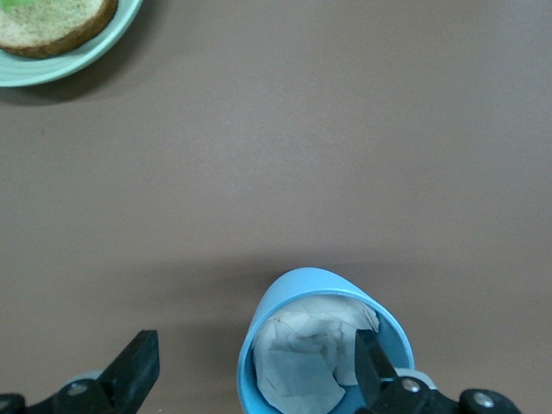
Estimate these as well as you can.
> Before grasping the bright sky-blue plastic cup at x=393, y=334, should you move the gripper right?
Yes.
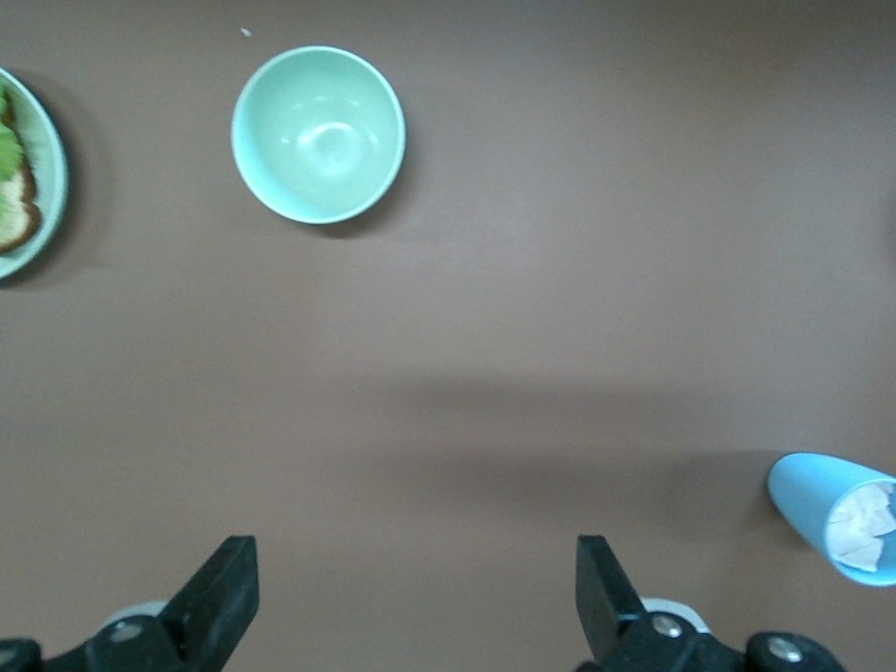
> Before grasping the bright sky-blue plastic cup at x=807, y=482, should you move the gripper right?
Yes.
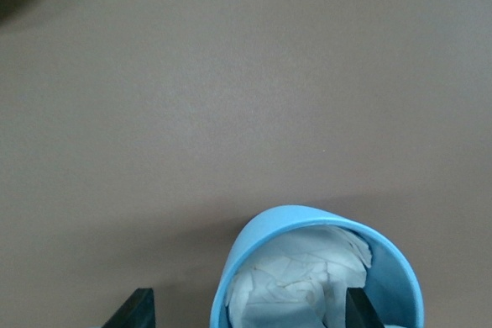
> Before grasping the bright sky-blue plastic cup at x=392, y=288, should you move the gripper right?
Yes.
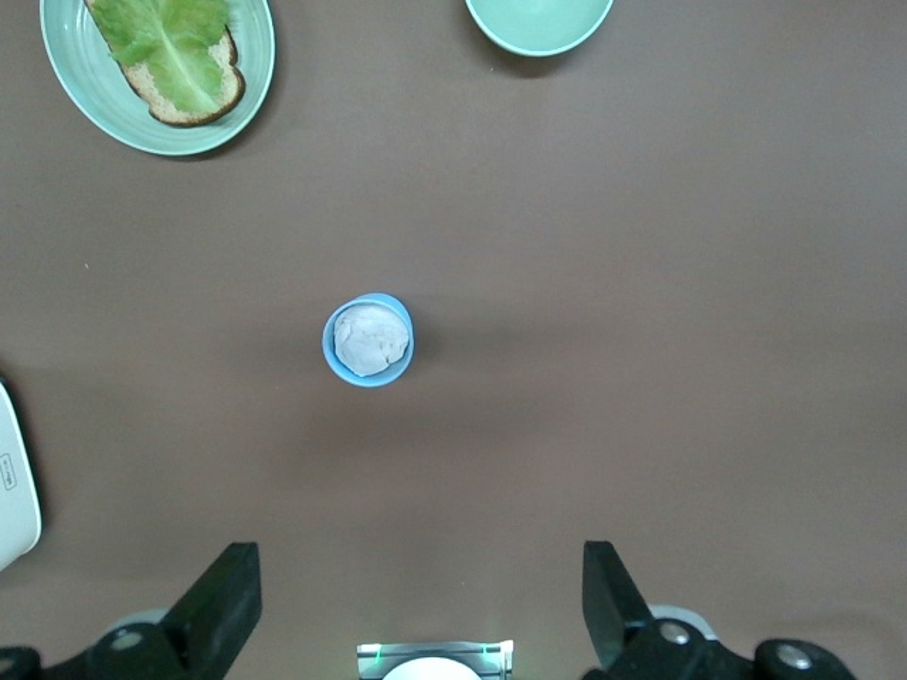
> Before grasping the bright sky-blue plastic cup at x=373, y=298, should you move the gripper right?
No.
